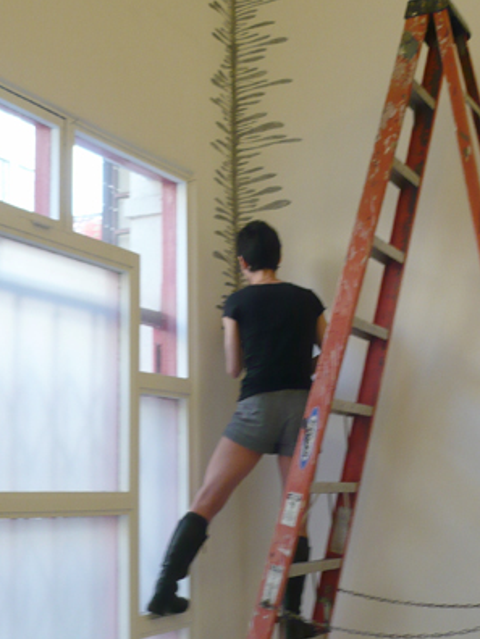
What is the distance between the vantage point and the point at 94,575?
8.90 feet

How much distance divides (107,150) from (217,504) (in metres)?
1.15

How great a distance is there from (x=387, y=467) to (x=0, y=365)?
4.75 ft

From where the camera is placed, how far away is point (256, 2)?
380 centimetres

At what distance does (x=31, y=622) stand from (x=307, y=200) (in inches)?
70.8

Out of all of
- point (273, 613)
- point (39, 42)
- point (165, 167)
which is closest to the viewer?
point (273, 613)

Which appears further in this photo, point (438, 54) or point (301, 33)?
point (301, 33)

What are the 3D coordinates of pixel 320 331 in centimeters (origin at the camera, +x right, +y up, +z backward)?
(26, -4, -316)

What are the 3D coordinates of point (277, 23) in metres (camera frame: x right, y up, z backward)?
(0.14, 1.15, -3.74)

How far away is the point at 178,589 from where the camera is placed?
10.2ft

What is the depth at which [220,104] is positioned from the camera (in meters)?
3.68

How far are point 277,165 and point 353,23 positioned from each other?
1.98 feet

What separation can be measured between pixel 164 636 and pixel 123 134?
1.58 metres

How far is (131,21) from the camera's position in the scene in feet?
10.4

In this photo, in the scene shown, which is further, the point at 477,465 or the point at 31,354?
the point at 477,465

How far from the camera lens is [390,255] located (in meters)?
2.89

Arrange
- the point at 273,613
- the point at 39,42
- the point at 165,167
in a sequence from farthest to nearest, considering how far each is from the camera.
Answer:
1. the point at 165,167
2. the point at 39,42
3. the point at 273,613

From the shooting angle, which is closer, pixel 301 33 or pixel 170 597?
pixel 170 597

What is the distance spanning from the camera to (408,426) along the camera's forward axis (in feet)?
10.9

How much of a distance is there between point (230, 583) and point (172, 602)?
21.2 inches

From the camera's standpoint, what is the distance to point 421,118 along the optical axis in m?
3.08

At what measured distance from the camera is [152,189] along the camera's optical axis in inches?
130

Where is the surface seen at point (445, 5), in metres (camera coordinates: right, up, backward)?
(0.62, 0.96, -2.91)
